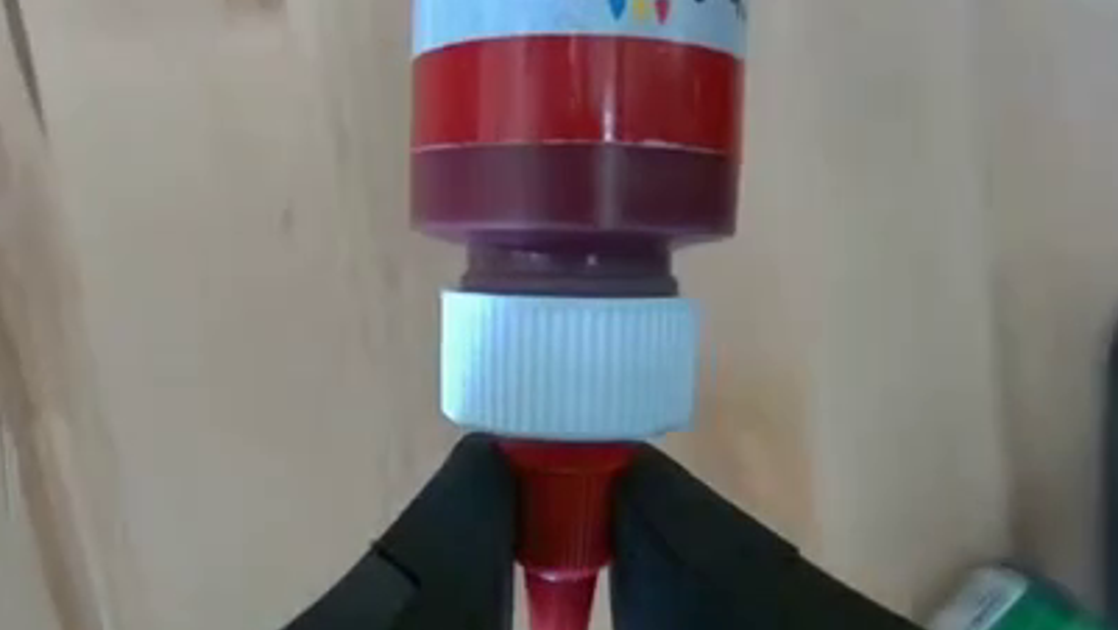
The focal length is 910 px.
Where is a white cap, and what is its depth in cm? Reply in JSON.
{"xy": [567, 369], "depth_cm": 8.6}
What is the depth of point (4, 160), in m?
0.152
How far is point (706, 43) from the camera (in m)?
0.086
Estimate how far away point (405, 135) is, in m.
0.163
